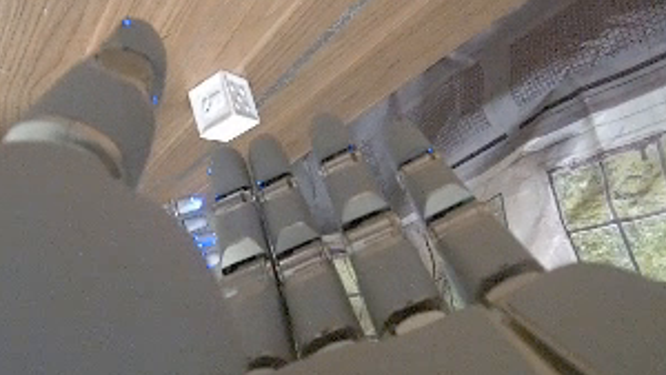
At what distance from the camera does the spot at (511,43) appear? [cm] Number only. 69.3
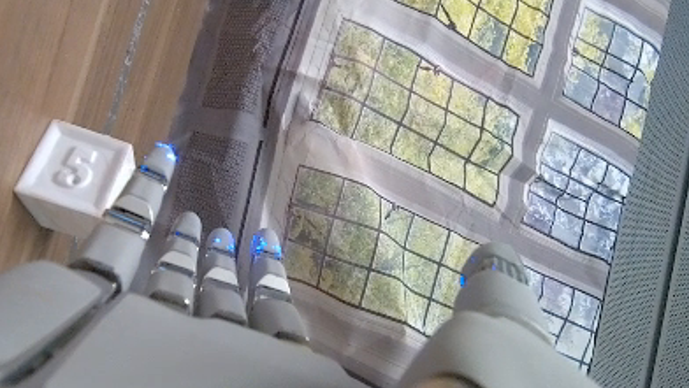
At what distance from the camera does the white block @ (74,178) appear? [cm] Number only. 22.0
